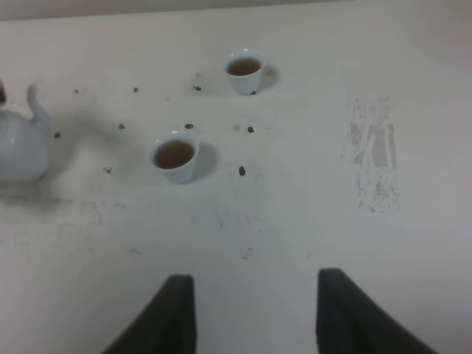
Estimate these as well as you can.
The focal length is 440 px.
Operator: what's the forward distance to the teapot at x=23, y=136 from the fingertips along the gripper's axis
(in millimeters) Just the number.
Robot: 357
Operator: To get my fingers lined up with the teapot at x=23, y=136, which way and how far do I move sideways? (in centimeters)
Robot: 22.6 left
